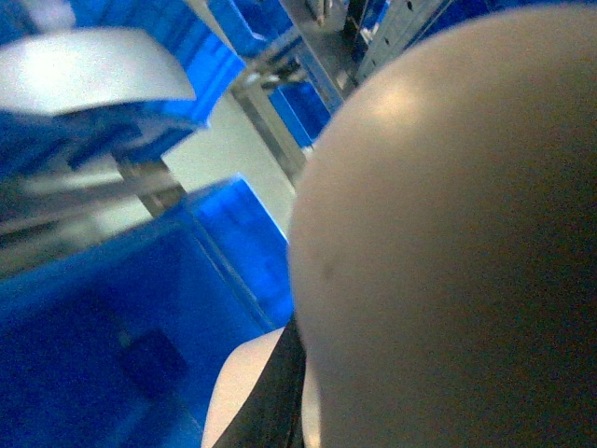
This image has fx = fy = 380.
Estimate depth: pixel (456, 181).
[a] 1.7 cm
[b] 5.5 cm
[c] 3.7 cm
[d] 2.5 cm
b
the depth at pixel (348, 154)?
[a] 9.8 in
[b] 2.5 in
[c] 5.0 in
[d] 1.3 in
b
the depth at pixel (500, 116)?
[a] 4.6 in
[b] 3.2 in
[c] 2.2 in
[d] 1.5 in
c
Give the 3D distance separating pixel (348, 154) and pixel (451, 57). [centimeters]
2.3 cm
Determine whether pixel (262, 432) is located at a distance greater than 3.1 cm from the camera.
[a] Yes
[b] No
a
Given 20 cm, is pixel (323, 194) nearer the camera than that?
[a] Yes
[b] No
a
